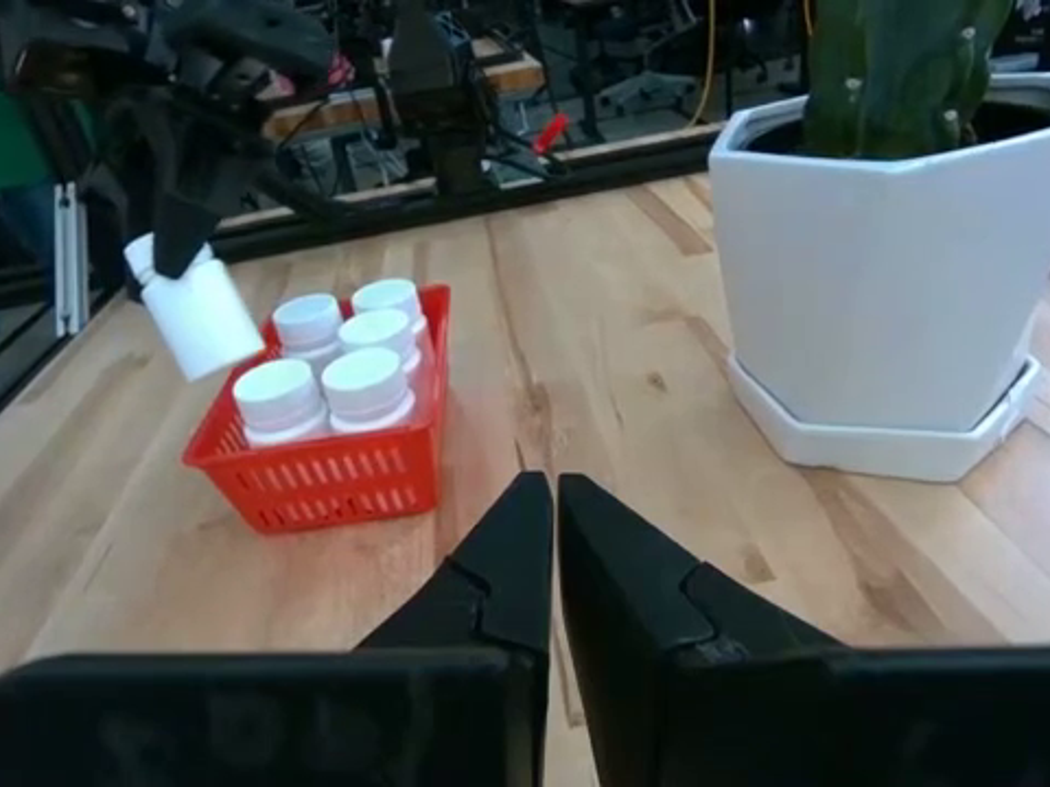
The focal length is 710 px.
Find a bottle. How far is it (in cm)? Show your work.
Position in the image: (193, 304)
Opposite edges: (154, 317), (230, 279)
Size in the image = √((230 − 154)² + (317 − 279)²) = 85 px
Actual size ≈ 3.8 cm
Depth = focal length × actual size / size in the image = 710 × 3.8 / 85 = 31.7 cm
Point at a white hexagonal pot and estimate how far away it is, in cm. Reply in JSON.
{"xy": [889, 254], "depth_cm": 24.5}
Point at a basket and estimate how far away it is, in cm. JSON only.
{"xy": [340, 479], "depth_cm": 31.4}
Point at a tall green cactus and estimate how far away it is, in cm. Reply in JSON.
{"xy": [900, 51], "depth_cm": 24.4}
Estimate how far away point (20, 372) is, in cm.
56.7
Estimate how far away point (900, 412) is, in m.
0.29
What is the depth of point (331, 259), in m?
0.68
